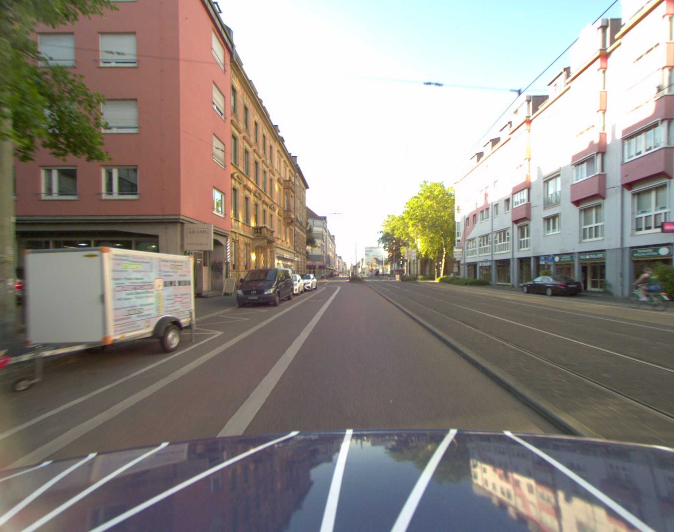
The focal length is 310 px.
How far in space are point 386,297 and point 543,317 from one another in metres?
11.9

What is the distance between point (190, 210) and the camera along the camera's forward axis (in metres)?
15.2

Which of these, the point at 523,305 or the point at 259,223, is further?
the point at 259,223

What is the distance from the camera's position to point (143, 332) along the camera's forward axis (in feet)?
19.3

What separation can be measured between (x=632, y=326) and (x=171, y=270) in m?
15.6

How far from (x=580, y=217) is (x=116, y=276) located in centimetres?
2728

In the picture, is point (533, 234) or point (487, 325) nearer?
point (487, 325)

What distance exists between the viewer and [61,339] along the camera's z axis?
5.02m

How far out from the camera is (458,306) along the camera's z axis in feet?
55.3

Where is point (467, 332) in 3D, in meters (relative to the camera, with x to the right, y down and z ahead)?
(4.05, 2.07, 9.31)

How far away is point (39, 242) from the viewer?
15.5m

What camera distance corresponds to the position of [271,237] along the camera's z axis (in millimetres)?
26968

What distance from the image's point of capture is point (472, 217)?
1661 inches

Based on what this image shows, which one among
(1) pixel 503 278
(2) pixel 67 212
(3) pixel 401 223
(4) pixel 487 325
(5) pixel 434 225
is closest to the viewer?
(4) pixel 487 325

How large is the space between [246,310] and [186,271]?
7501 millimetres

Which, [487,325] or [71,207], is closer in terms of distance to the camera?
[487,325]

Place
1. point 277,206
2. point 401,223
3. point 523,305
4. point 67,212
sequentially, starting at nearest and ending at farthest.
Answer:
1. point 67,212
2. point 523,305
3. point 277,206
4. point 401,223

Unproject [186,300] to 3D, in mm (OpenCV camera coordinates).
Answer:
(-3515, 819, 7337)

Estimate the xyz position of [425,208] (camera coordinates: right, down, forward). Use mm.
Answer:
(15093, -9720, 52345)

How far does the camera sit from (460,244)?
1892 inches

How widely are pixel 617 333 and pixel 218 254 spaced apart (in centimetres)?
1954

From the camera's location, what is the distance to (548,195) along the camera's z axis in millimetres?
26087

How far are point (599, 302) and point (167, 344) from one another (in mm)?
26164
